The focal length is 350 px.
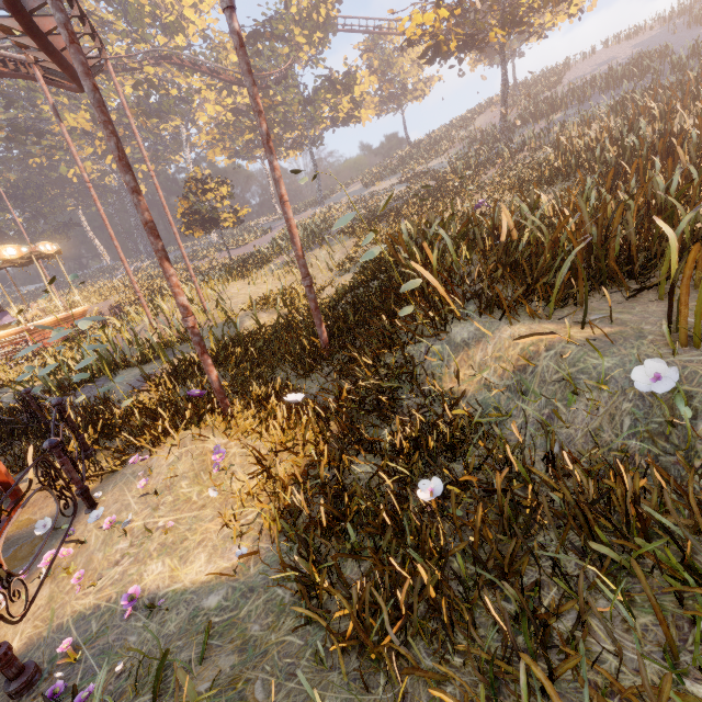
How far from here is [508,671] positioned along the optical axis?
5.93 feet

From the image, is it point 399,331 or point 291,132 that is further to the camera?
point 291,132

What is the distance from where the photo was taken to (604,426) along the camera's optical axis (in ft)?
9.97

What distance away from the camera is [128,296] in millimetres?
26000

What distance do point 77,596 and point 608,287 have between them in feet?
23.3

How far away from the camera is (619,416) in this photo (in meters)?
2.97

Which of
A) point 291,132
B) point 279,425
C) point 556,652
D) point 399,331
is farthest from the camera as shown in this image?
point 291,132

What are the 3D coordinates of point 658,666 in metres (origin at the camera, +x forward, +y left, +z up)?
(1.54, -1.35, -1.38)

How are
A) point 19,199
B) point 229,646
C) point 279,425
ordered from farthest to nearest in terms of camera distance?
point 19,199 → point 279,425 → point 229,646

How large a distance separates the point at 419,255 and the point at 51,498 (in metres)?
7.01

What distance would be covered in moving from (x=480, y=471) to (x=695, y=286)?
128 inches

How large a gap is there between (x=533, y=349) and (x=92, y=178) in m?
81.0

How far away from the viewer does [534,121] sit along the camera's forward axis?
28.6 m

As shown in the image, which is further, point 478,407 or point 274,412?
point 274,412

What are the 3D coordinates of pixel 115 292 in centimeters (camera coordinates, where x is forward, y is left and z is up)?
(2992, 2006, 500)

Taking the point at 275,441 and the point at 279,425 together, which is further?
the point at 279,425

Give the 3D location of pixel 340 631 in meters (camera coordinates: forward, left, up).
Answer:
(2.44, 0.07, -1.95)

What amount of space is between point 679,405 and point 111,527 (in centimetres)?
560

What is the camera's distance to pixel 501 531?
2.39 m

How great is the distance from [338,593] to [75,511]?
139 inches

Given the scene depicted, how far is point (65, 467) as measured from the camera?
4.16 m

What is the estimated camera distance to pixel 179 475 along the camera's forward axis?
4.39 metres

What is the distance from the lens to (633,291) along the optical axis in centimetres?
423
